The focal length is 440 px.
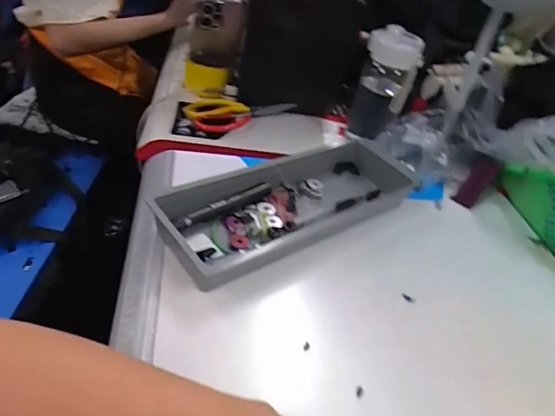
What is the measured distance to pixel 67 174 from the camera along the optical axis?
3.308ft

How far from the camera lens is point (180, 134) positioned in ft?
2.13

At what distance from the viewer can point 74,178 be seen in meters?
1.04

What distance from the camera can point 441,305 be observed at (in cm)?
46.6

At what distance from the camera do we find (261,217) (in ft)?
1.65

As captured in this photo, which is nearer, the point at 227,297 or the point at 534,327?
the point at 227,297

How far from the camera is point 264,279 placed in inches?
17.52

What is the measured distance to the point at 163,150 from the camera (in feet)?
2.00

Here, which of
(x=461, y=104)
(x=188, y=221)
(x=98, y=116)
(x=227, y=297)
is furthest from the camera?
(x=98, y=116)

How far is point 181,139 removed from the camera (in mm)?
643

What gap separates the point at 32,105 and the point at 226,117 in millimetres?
667

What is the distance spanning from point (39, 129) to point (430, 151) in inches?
37.00

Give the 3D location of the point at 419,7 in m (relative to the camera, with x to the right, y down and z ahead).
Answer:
(0.432, -0.609, 1.336)

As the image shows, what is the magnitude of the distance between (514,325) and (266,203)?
30.2cm

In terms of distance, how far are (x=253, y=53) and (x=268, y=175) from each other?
1.072 ft

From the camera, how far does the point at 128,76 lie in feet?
3.68

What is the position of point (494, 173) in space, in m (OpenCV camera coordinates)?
(0.325, -0.052, 0.658)

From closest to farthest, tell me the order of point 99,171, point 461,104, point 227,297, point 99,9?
point 227,297
point 461,104
point 99,9
point 99,171

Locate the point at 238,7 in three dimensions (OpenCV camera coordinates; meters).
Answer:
(-0.057, -0.294, 0.644)

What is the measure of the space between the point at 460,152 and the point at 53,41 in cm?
82.0

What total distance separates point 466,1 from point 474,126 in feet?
2.67

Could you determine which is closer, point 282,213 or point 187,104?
point 282,213

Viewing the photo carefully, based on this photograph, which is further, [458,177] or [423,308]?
[458,177]
